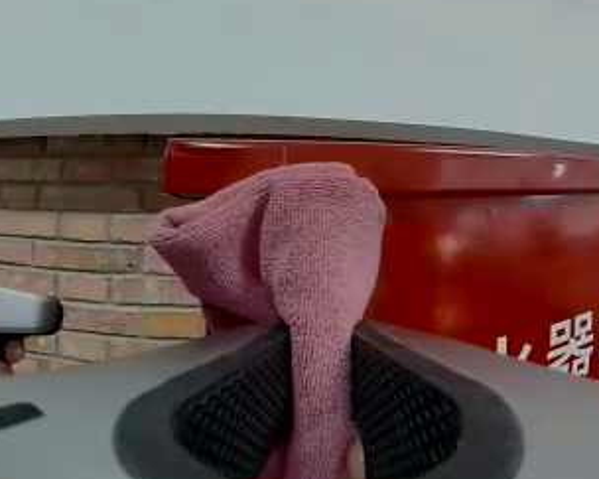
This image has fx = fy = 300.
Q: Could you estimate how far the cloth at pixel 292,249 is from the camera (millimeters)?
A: roughly 102 mm
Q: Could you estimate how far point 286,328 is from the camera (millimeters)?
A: roughly 105 mm
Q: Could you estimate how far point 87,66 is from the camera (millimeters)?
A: roughly 388 mm
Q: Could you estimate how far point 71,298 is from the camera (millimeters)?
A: roughly 530 mm
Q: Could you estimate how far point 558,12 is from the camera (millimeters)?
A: roughly 534 mm
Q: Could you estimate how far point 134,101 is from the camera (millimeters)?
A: roughly 404 mm
